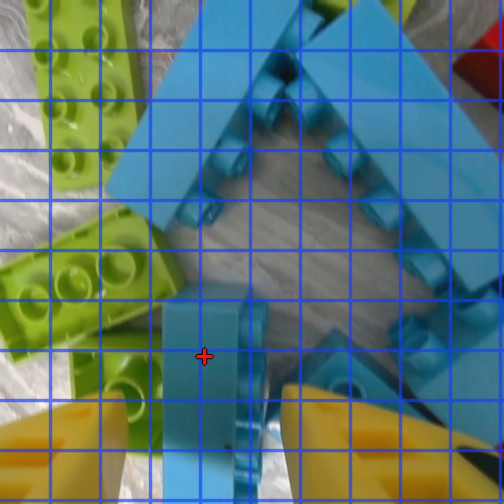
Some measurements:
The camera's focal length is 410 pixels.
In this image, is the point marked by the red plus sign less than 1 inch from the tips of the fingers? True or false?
True.

